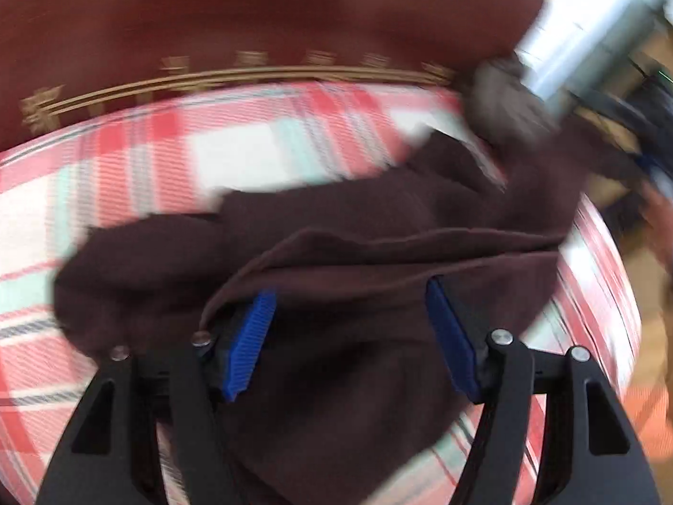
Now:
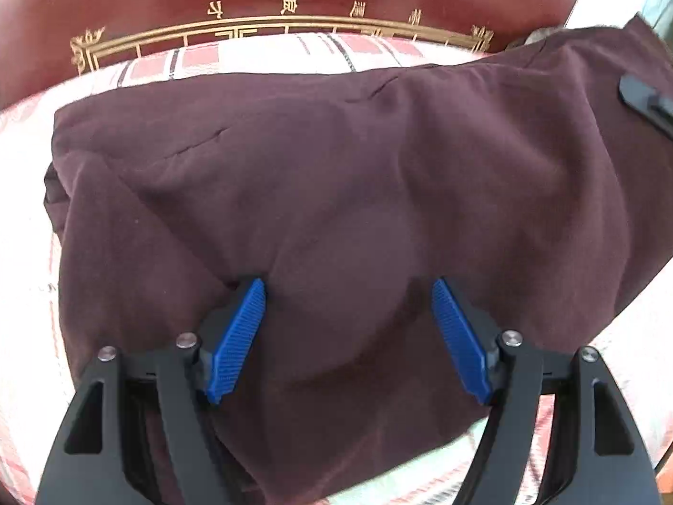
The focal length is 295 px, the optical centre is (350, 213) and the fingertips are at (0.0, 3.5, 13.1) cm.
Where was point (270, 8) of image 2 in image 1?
[230, 58]
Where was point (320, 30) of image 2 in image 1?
[279, 81]
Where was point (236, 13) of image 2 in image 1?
[196, 64]
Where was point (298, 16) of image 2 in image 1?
[258, 68]
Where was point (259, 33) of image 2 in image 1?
[218, 84]
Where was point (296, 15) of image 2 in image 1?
[256, 67]
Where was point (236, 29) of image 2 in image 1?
[195, 84]
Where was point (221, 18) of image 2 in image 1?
[181, 72]
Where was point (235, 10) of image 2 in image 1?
[195, 59]
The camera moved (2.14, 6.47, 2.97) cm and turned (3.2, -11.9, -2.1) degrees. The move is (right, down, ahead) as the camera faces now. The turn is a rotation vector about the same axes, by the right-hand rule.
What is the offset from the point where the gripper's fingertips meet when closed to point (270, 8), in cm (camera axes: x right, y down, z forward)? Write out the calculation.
Match in image 1: (230, 58)
Lens distortion: too large to triangulate
Estimated depth: about 23.0 cm
Right of the camera: about -7.8 cm
Down from the camera: about -20.1 cm
Offset = (right, down, depth) - fingertips = (-7.8, -20.1, 23.0) - (0.0, 3.5, 13.1) = (-7.8, -23.6, 9.9) cm
Is that point where the fingertips would close? no
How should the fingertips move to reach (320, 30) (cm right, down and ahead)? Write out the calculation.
Match in image 1: (279, 81)
Lens distortion: too large to triangulate
Estimated depth: about 26.9 cm
Right of the camera: about -3.1 cm
Down from the camera: about -19.4 cm
Offset = (right, down, depth) - fingertips = (-3.1, -19.4, 26.9) - (0.0, 3.5, 13.1) = (-3.1, -22.9, 13.8) cm
Is that point where the fingertips would close? no
